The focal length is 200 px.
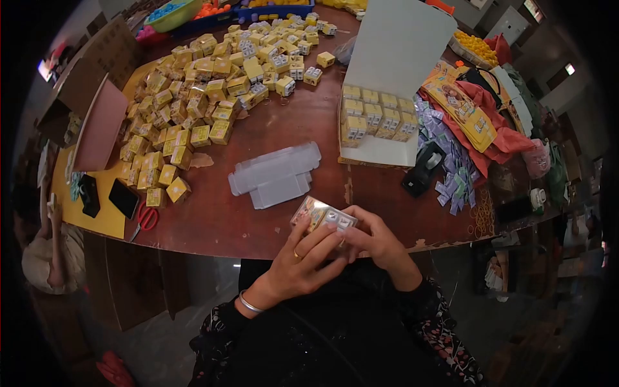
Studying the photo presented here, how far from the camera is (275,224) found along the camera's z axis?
1.399 ft

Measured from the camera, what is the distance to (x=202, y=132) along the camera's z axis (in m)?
0.42

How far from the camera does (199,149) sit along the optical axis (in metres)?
0.46

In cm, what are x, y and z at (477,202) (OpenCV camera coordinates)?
(55.8, 2.2, 50.2)

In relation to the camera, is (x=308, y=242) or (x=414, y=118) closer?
(x=308, y=242)

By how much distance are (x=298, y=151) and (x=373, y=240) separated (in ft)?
0.88

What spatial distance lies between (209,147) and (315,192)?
0.30 meters

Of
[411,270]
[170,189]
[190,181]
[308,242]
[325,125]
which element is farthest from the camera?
[325,125]

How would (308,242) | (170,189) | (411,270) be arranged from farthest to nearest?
(170,189), (411,270), (308,242)

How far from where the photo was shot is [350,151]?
48.0cm

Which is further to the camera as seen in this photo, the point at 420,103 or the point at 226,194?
the point at 420,103

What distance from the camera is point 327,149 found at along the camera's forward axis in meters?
0.49

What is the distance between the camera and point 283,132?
492mm

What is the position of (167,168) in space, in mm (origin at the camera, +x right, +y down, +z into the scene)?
(-367, -70, 392)

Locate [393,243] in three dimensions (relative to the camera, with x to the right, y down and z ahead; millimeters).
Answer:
(122, 72, 277)

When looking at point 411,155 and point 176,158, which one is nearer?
point 176,158

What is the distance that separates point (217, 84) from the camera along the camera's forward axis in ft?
1.27

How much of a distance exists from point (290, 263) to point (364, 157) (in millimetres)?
327

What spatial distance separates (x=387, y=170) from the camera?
49.7 centimetres

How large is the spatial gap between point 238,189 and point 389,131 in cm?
40.5

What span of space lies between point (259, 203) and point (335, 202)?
0.566ft

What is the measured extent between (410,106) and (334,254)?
0.44 metres

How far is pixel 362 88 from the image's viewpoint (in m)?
0.45
